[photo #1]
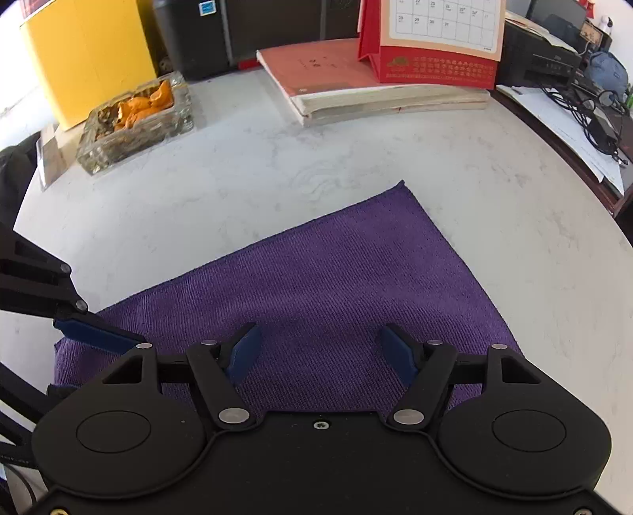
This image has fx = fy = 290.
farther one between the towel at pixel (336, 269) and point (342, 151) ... point (342, 151)
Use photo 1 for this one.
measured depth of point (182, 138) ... 10.6 inches
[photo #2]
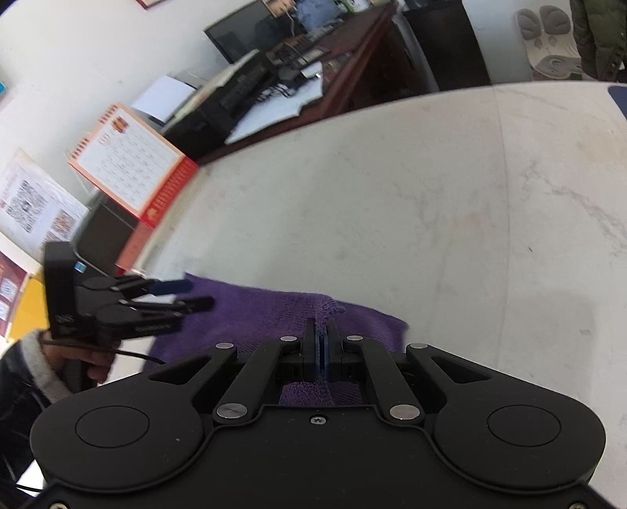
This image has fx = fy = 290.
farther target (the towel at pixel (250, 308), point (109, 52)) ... point (109, 52)
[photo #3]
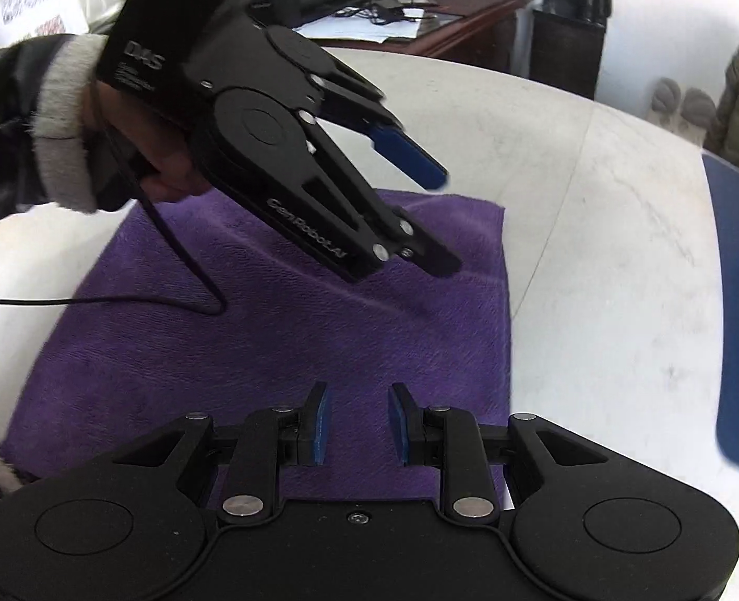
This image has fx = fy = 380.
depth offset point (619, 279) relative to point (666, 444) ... 2.7 inches
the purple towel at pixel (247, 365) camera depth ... 8.3 inches
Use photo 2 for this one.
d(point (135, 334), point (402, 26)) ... 69.5 inches
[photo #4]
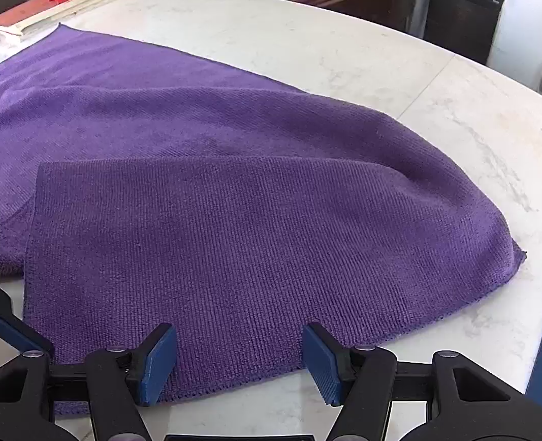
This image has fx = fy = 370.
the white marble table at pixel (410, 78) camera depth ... 13.7 inches
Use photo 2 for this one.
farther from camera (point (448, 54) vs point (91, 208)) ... point (448, 54)
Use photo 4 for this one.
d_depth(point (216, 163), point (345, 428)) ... 7.1 inches
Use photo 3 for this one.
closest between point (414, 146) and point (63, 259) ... point (414, 146)
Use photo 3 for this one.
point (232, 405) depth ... 7.7 inches
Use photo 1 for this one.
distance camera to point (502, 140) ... 10.9 inches
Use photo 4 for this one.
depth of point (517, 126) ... 12.0 inches
